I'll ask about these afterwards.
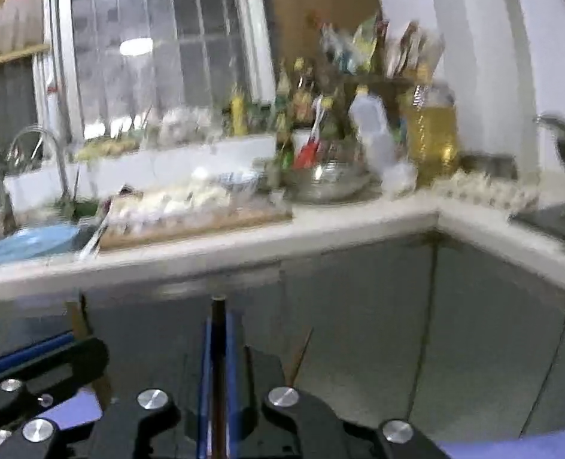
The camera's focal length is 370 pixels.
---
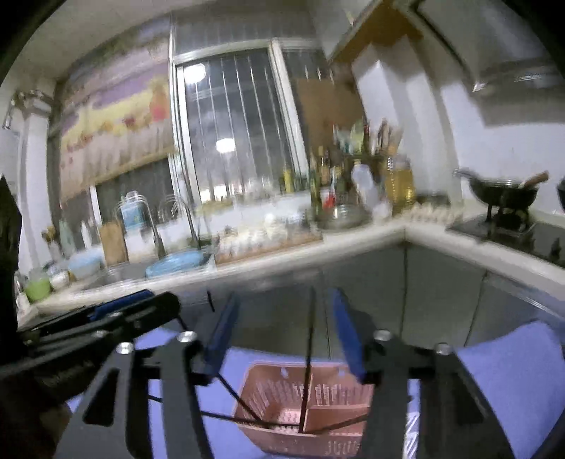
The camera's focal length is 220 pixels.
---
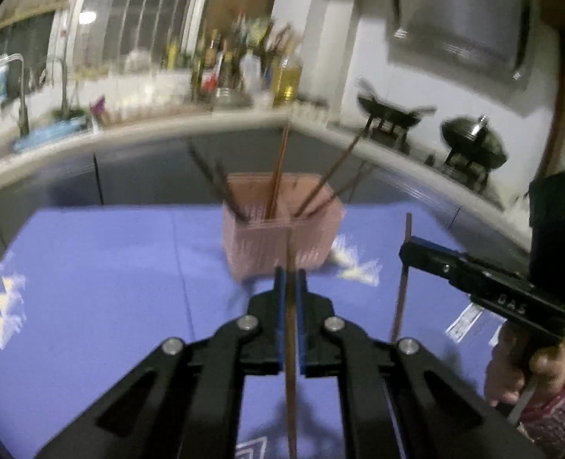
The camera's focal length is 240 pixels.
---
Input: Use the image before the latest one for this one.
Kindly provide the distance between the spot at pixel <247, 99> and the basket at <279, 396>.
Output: about 157.8 cm
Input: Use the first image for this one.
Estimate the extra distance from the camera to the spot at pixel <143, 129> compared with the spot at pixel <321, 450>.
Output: about 103.8 cm
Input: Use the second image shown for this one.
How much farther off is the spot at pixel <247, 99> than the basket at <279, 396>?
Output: about 97.2 cm
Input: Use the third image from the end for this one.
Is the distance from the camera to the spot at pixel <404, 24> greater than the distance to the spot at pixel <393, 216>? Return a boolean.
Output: true
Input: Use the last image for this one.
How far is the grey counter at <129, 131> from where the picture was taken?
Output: about 52.2 cm
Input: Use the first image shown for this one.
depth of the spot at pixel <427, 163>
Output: about 95.4 cm
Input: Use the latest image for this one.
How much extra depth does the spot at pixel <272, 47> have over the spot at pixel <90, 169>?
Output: about 55.2 cm
